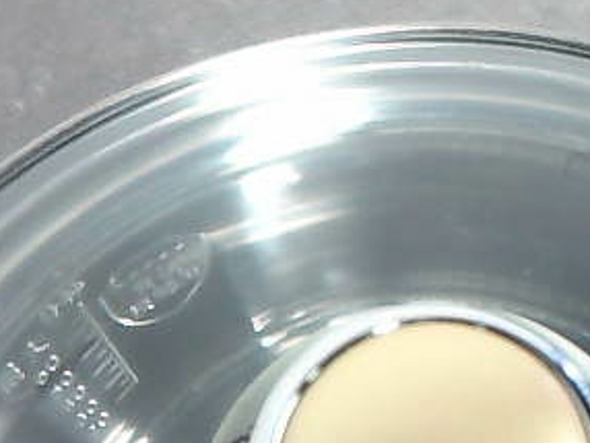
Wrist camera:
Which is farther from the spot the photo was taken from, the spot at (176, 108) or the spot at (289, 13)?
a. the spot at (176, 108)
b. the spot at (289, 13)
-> b.
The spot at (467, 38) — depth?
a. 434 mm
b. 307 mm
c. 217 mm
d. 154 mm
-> c.
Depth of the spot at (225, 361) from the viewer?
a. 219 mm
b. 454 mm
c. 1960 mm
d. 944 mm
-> a.
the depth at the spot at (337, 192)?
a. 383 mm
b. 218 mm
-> b.
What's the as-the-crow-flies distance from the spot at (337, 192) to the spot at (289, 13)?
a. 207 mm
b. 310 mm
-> a.
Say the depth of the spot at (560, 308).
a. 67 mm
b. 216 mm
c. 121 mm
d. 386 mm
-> b.
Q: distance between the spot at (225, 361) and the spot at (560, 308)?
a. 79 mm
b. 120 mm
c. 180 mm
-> a.
